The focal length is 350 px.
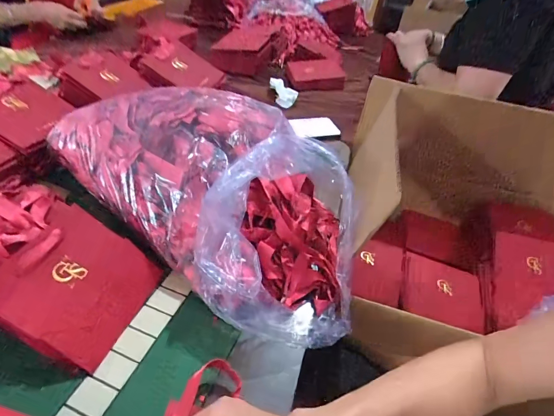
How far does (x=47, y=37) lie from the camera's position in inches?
43.59

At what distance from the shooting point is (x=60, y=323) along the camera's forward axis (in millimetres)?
370

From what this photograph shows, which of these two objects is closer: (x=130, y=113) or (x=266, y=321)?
(x=266, y=321)

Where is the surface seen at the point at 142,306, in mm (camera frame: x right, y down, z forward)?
(-168, 122, 431)

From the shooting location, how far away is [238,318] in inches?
15.31

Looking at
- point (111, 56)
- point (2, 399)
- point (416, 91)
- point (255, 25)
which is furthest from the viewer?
point (255, 25)

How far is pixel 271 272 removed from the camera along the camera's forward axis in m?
0.436

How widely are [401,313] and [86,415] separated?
395mm

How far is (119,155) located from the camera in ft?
1.619

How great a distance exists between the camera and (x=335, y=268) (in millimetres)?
475

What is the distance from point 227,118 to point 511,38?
0.661 meters

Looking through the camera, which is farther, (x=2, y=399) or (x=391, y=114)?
(x=391, y=114)

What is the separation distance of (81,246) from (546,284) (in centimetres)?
74.3

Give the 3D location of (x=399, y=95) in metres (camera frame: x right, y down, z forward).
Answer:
(0.223, -0.206, 0.635)

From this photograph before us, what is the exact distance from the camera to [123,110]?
0.544m

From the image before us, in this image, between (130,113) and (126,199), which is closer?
(126,199)

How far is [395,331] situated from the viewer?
496 millimetres

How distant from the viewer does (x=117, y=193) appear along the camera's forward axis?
488mm

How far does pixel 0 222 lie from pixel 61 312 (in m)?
0.139

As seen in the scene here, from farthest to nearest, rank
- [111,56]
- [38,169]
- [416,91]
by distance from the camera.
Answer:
[111,56]
[416,91]
[38,169]

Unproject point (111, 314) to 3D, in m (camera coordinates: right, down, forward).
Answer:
(-0.194, 0.124, 0.406)

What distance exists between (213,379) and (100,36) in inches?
49.26

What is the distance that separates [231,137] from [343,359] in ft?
1.189
